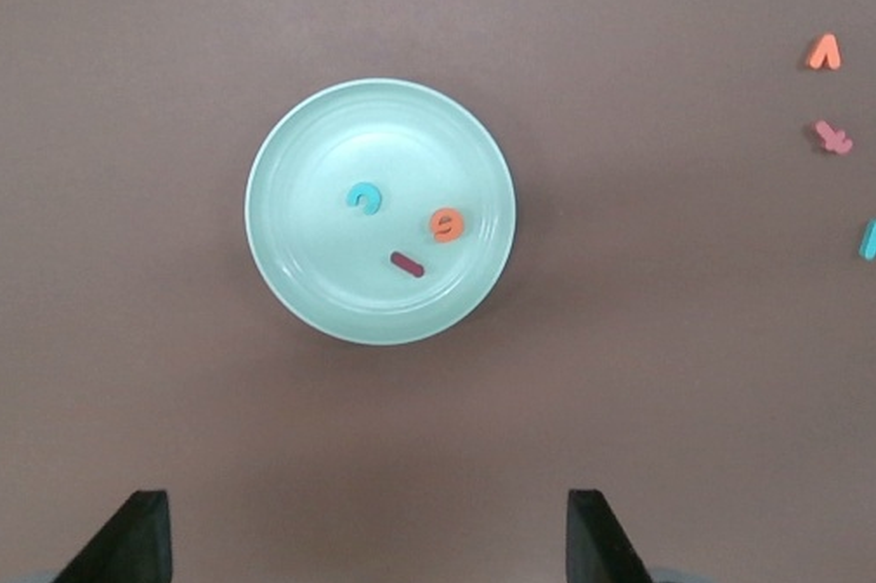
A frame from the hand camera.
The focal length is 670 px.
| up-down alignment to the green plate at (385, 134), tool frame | up: 11.8cm |
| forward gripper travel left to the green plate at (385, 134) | 34.6cm |
